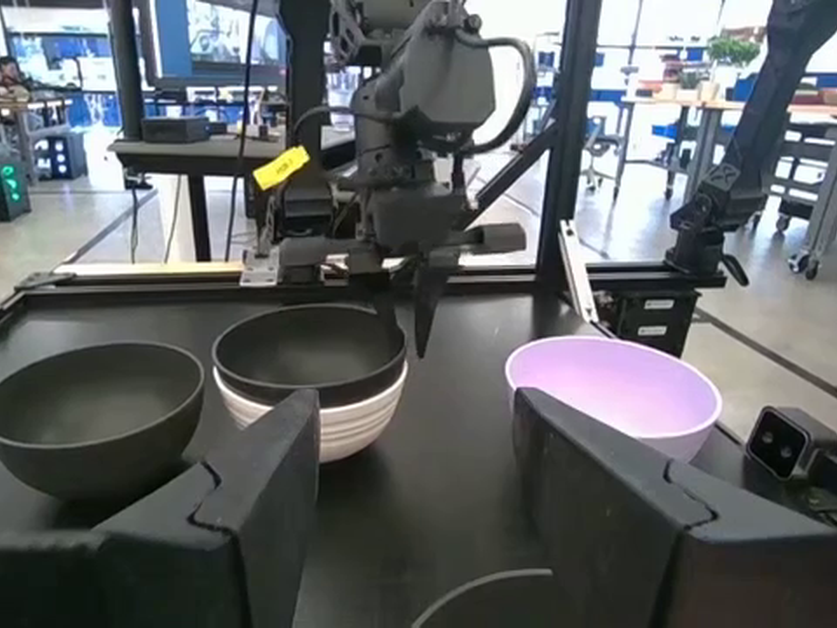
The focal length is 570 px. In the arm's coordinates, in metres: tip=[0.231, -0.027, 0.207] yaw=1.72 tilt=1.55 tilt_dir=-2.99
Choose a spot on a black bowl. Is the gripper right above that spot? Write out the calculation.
Black bowl: at (313, 351)
Spot straight below the gripper: below the picture
Error right in the picture ~ -0.061 m
Error up in the picture ~ 0.376 m
Picture right, in the arm's axes = (cos(yaw), sin(yaw)) = (cos(1.72), sin(1.72)) = (-0.149, 0.989)
Picture up, in the arm's axes = (-sin(yaw), cos(yaw)) = (-0.989, -0.149)
Move = error right * picture right + error up * picture up = -0.061 * (-0.149, 0.989) + 0.376 * (-0.989, -0.149) = (-0.363, -0.116) m
Goal = tip + move = (0.231, -0.027) + (-0.363, -0.116) = (-0.132, -0.143) m
Length of the move = sqrt((-0.363)**2 + (-0.116)**2) = 0.381 m
Lined up (within 0.02 m)? 0.381 >= 0.02, so no
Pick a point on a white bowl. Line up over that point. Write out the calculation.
White bowl: at (337, 424)
Spot straight below the gripper: below the picture
Error right in the picture ~ -0.031 m
Error up in the picture ~ 0.244 m
Picture right, in the arm's axes = (cos(yaw), sin(yaw)) = (cos(1.72), sin(1.72)) = (-0.149, 0.989)
Picture up, in the arm's axes = (-sin(yaw), cos(yaw)) = (-0.989, -0.149)
Move = error right * picture right + error up * picture up = -0.031 * (-0.149, 0.989) + 0.244 * (-0.989, -0.149) = (-0.237, -0.067) m
Goal = tip + move = (0.231, -0.027) + (-0.237, -0.067) = (-0.006, -0.094) m
Length of the move = sqrt((-0.237)**2 + (-0.067)**2) = 0.246 m
Lined up to begin with (within 0.02 m)? 0.246 >= 0.02, so no
